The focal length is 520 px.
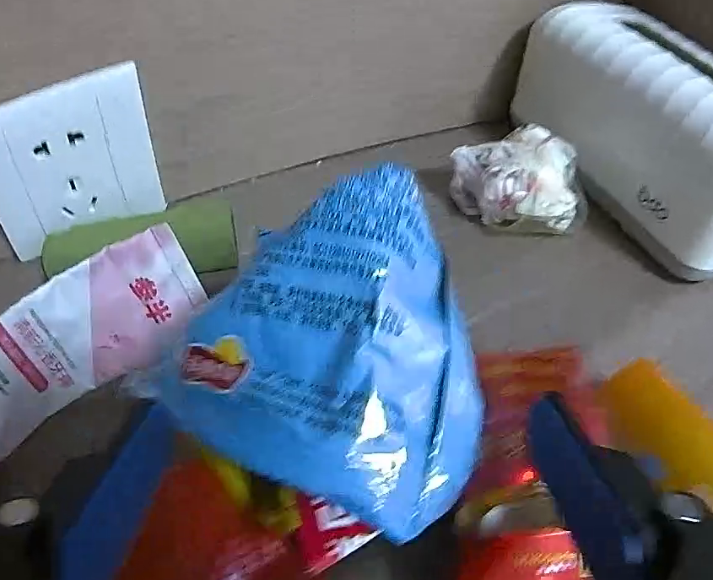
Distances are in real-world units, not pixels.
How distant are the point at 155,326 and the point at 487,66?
0.793 ft

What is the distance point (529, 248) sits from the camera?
9.89 inches

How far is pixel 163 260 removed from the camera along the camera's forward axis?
0.562 feet

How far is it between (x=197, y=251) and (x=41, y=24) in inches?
4.81

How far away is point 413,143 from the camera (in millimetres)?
305

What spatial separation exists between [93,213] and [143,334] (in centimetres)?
8.6

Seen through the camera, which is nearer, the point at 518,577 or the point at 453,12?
the point at 518,577

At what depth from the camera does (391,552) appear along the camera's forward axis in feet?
0.509

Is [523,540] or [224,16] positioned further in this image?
[224,16]

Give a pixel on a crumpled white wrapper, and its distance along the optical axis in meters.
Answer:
(520, 181), 0.237 meters

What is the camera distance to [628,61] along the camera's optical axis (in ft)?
0.727

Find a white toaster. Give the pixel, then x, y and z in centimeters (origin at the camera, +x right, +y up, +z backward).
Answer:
[663,155], at (15.2, 6.5, -21.7)

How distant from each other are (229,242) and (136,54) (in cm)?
9.4

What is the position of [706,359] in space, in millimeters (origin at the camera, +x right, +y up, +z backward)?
(171, -35, -210)

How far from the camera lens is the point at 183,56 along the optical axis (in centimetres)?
20.6

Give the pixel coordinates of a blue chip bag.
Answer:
(342, 333)

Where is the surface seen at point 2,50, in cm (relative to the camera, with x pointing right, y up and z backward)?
(-14.6, 9.7, -15.9)

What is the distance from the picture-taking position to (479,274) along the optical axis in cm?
23.8

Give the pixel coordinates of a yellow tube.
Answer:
[697, 459]

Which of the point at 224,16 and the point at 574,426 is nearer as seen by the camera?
the point at 574,426

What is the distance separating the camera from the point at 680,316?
0.744 feet
